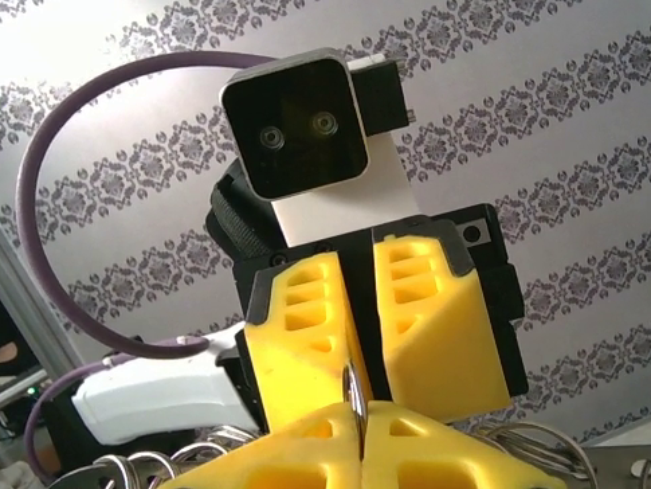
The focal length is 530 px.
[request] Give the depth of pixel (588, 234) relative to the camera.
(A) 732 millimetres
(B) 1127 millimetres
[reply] A
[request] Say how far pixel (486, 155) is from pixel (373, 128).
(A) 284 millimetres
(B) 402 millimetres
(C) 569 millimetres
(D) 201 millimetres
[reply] C
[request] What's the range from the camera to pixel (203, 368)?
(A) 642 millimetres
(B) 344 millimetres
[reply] B
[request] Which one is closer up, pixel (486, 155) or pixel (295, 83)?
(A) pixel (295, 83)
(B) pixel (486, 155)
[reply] A
